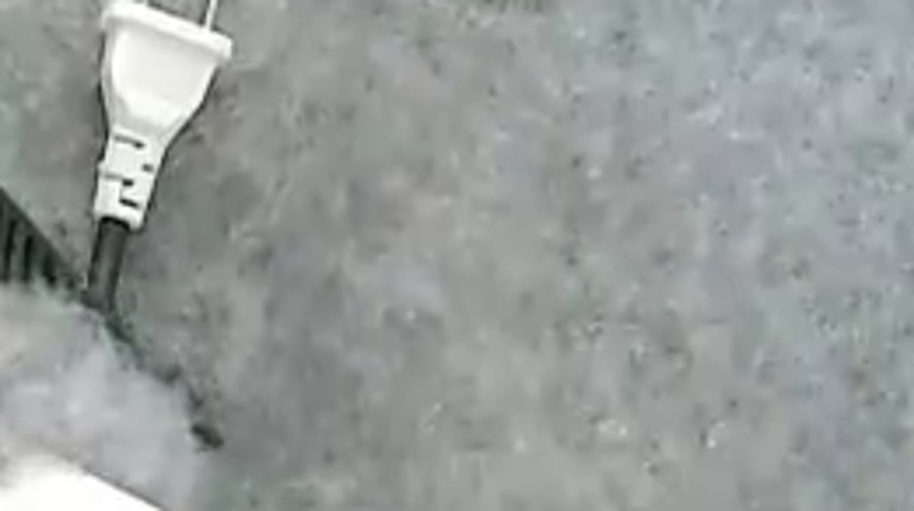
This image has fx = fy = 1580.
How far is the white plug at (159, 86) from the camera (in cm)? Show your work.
Real size ≈ 1.9 cm
Endpoints: (103, 83), (208, 89)
Apparent size = √((208 − 103)² + (89 − 83)²) = 105 px
Depth = focal length × real size / apparent size = 1580 × 1.9 / 105 = 28.6 cm
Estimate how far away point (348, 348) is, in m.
0.299
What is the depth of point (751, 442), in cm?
32.0
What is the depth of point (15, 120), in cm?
28.7
